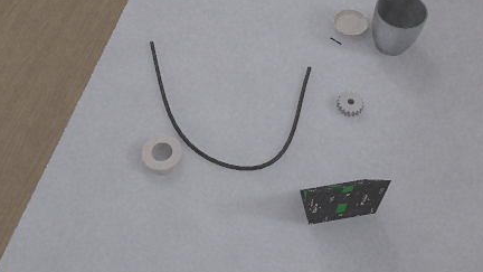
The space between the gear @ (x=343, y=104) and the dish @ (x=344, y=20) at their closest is 12.4 cm.
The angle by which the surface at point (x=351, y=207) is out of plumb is 0°.
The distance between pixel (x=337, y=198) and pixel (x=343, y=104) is 20.4 cm.
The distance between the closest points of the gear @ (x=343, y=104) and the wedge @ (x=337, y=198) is 10.9 cm.
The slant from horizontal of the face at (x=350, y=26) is 1°.
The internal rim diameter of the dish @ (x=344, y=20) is 6.0 cm.
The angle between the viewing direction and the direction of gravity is 30°.
